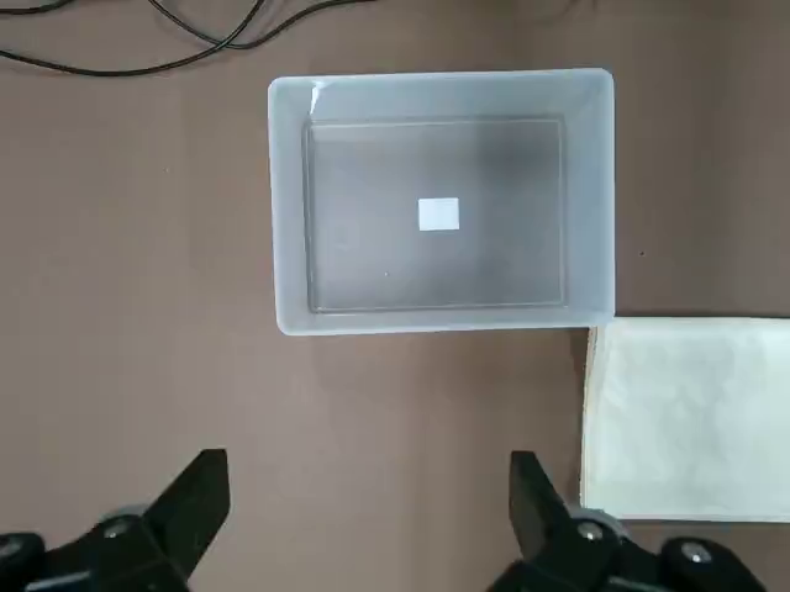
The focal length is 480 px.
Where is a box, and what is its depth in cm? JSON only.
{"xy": [286, 210], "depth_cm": 47.6}
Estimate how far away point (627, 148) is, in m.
0.54
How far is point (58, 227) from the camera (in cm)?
55.0
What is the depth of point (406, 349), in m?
0.56
